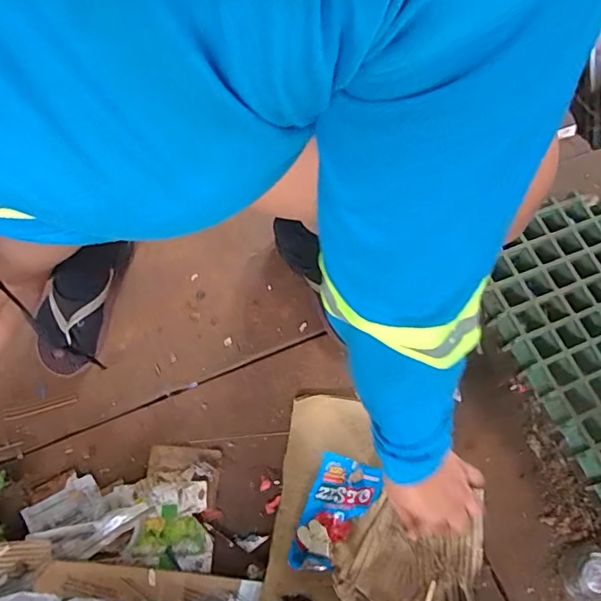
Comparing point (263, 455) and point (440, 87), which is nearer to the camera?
point (440, 87)

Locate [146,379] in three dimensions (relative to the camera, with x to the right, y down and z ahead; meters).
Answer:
(-0.207, 0.108, 0.675)

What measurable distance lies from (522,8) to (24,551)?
2.156ft

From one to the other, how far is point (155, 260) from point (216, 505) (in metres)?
0.364

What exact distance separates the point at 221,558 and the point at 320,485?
14.8 cm

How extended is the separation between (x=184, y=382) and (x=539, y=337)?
1.518ft

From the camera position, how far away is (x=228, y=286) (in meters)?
0.744

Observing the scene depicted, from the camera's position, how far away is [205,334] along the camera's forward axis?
71.4 cm

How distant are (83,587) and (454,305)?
0.504 m

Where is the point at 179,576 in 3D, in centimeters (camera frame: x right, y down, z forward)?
(-14.1, 32.0, 56.0)

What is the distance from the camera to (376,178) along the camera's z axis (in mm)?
216

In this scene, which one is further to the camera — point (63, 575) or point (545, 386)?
point (545, 386)

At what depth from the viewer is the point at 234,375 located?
2.244 ft

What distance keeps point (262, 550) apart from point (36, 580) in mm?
248

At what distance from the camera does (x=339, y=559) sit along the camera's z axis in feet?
1.642

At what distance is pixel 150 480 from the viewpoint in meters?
0.618

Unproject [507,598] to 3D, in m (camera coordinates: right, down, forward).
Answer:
(0.245, 0.353, 0.571)

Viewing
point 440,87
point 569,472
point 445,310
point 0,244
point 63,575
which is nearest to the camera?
point 440,87

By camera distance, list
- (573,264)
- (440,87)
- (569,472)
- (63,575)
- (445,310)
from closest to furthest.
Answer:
(440,87)
(445,310)
(63,575)
(569,472)
(573,264)

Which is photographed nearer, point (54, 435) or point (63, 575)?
point (63, 575)

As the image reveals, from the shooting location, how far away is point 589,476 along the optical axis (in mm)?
592

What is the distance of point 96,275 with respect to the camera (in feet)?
2.268

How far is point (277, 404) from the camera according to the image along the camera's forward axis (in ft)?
2.191
